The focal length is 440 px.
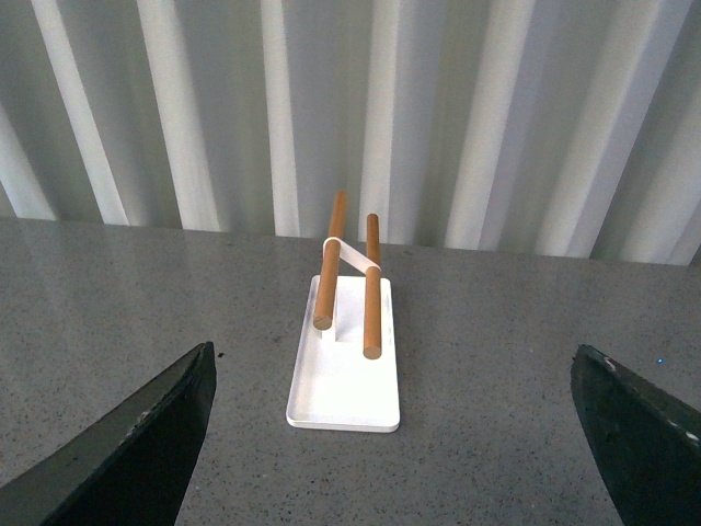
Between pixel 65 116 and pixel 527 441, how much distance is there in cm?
76.4

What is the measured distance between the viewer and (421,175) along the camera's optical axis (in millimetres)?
661

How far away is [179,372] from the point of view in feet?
0.280

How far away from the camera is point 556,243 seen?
707 millimetres

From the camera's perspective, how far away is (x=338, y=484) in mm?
357

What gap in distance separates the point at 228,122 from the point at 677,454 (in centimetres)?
67.5

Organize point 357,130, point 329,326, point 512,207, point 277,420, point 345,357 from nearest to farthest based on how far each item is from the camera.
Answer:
1. point 329,326
2. point 277,420
3. point 345,357
4. point 357,130
5. point 512,207

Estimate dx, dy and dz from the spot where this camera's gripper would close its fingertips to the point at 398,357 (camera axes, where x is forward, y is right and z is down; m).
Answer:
(0.388, 0.045, 0.077)

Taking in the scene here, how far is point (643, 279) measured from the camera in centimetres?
66.1

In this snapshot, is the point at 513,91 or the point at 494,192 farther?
the point at 494,192

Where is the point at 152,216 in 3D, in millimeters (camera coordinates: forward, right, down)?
(761, -344, -93)

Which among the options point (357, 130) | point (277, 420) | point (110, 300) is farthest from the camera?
point (357, 130)

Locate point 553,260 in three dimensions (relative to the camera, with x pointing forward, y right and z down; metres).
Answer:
(0.705, 0.330, -0.015)

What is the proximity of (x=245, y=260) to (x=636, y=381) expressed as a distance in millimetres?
618

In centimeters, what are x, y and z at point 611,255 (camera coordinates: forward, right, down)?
(74.6, 45.0, -2.4)

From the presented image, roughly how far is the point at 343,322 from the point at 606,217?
481 mm

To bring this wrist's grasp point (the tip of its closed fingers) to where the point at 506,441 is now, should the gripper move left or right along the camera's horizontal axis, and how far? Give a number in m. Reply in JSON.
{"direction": "right", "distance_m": 0.134}

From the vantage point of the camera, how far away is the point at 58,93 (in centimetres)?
64.6

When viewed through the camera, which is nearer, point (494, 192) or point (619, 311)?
point (619, 311)

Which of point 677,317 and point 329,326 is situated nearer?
point 329,326

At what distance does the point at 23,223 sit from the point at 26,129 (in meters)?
0.175

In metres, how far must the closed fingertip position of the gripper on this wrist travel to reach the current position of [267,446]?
0.324

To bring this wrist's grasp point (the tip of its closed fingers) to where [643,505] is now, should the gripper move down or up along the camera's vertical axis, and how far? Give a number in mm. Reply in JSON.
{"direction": "down", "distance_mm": 21}

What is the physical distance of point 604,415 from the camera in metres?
0.088

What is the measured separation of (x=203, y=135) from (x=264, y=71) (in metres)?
0.131

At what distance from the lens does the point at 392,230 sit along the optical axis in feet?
2.293

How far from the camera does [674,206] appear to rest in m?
0.653
